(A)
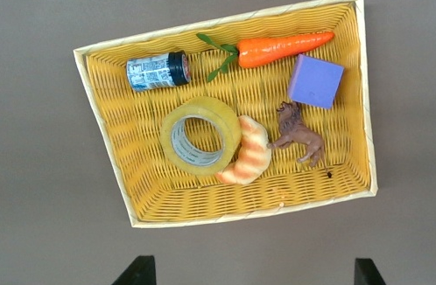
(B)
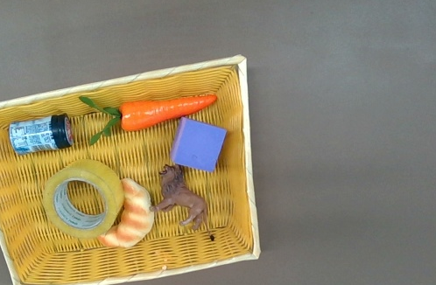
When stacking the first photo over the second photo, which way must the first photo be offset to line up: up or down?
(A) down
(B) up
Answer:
A
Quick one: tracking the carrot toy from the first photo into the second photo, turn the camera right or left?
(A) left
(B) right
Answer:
A
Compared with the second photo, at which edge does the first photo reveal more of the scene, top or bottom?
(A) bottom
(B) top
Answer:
A
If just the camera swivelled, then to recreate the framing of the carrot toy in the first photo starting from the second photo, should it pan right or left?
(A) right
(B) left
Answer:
B
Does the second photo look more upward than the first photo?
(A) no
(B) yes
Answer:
B
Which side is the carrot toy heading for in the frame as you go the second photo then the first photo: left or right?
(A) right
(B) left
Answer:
A
